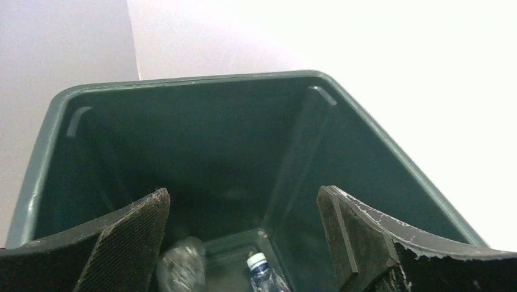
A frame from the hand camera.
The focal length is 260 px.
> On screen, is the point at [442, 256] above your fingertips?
no
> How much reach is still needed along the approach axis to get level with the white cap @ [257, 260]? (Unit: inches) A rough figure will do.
2 inches
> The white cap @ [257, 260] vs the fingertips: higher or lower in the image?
lower
